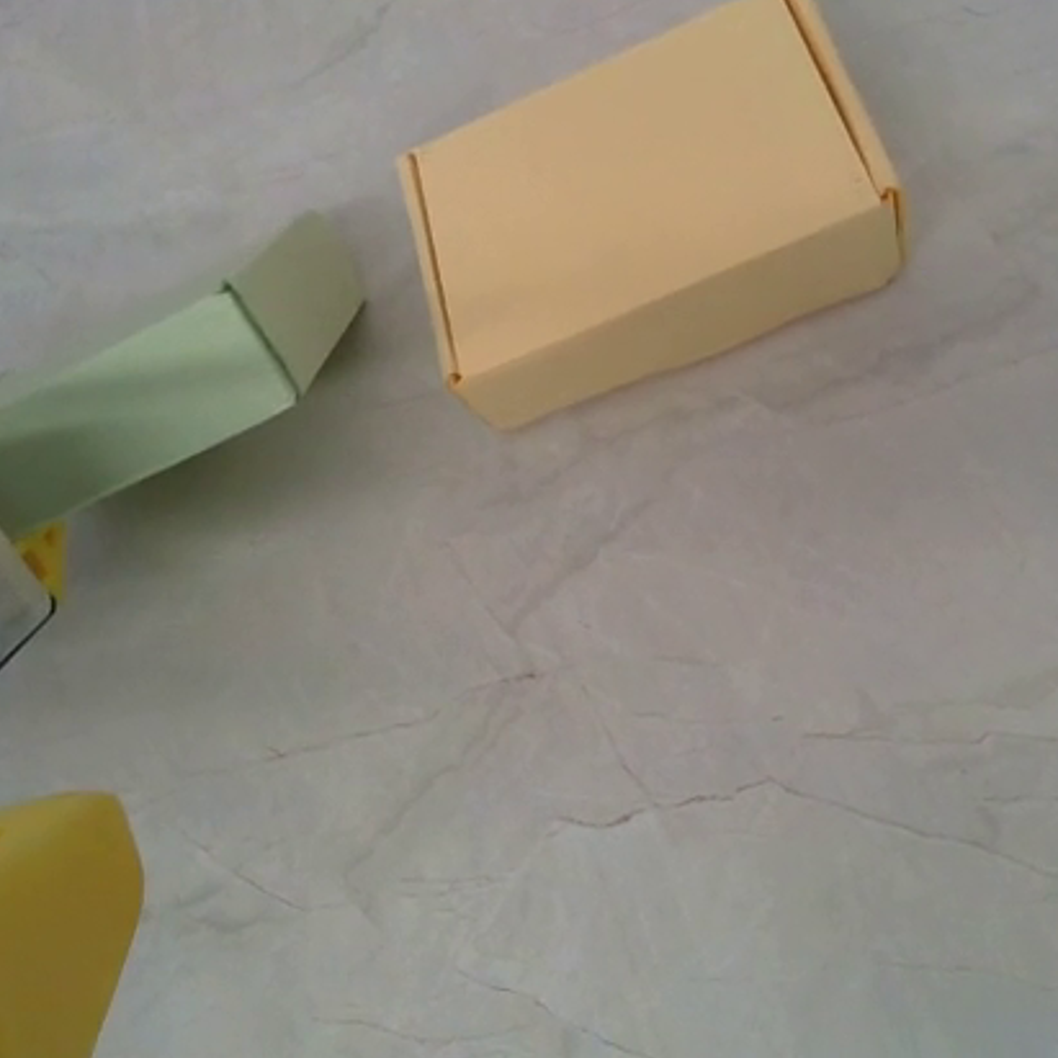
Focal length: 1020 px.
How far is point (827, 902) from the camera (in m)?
0.277
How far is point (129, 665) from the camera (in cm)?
38.1
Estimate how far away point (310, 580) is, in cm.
36.7
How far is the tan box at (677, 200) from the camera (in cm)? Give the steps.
Real size ≈ 15.1 cm
Opposite edges: (432, 309), (866, 118)
Apparent size = sqrt((866 - 432)^2 + (309 - 118)^2) = 474 px
Distance = focal length * real size / apparent size = 1020 * 15.1 / 474 = 32.5 cm
